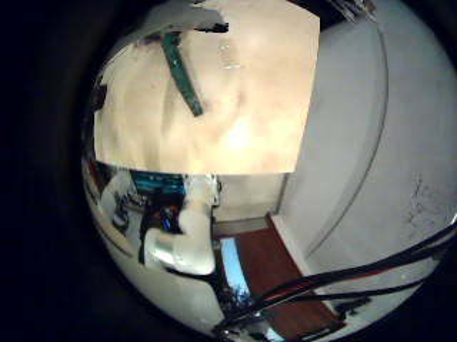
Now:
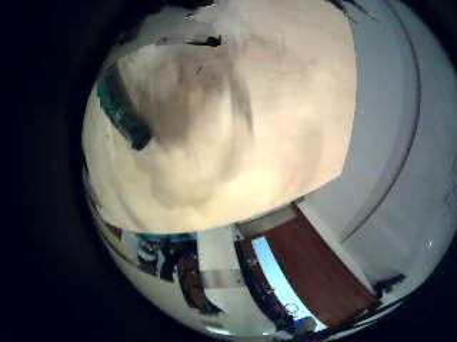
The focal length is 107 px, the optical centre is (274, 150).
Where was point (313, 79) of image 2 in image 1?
[274, 112]
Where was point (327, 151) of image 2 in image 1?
[280, 149]
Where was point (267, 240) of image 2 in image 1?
[236, 242]
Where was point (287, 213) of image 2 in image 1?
[260, 222]
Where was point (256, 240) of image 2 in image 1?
[225, 239]
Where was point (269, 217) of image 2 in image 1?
[242, 222]
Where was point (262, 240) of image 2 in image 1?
[230, 241]
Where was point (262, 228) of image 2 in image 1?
[233, 231]
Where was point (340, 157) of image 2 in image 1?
[291, 157]
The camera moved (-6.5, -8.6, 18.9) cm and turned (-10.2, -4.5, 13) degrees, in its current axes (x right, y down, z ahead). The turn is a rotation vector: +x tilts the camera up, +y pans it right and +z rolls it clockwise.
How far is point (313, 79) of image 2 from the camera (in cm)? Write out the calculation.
Same point in image 1: (274, 112)
Lens distortion: too large to triangulate
Depth ≈ 12.9 cm
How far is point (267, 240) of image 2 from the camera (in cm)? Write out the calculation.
Same point in image 1: (236, 242)
Lens distortion: too large to triangulate
Depth ≈ 112.6 cm
